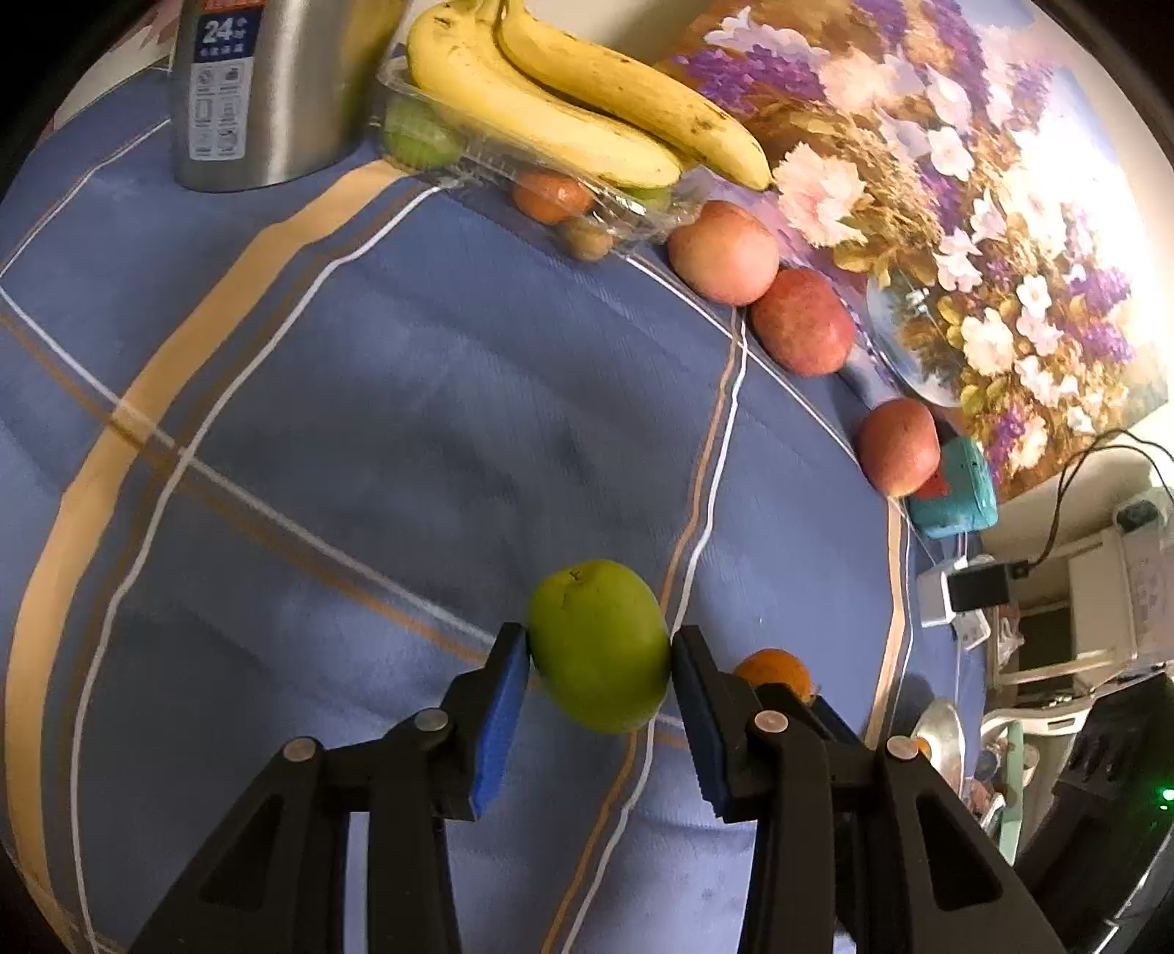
Query: Is the green fruit seen at <596, 624> under 0.63 inches across?
Result: no
Query: Relative to the small orange seen at <764, 667>, how far left/right, up/down and forward/back is the green fruit seen at <596, 624>, using the camera's directions?
Result: 2.4 inches to the left / 1.2 inches up / 1.7 inches back
